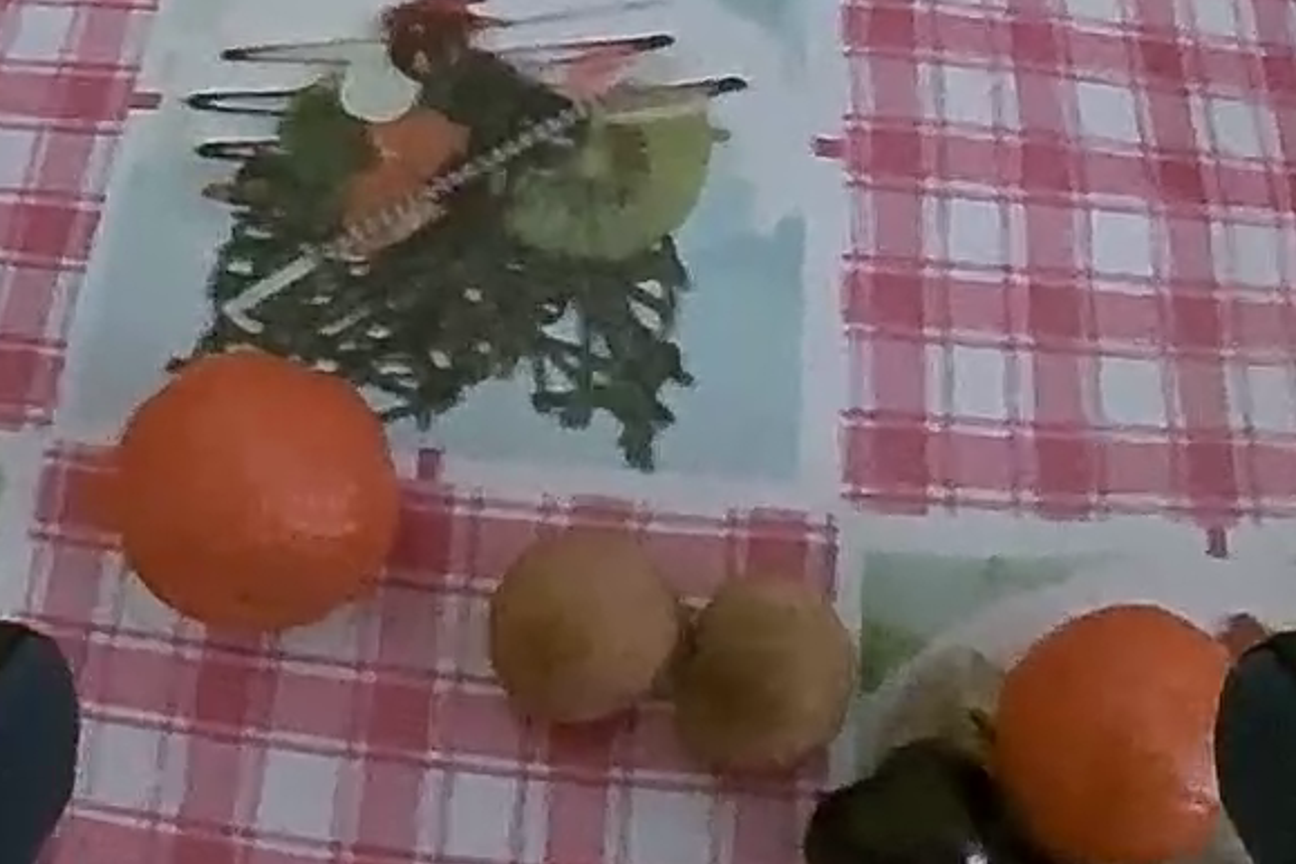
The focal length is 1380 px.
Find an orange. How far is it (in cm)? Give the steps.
Location: (256, 495)
Opposite edges: (117, 449), (393, 541)
Apparent span = sqrt((393 - 117)^2 + (541 - 449)^2) = 291 px
True span: about 3.8 cm
Depth = focal length * true span / apparent span = 1380 * 3.8 / 291 = 18.0 cm
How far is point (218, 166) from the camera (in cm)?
22.2
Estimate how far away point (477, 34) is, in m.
0.23
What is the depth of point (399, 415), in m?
0.20
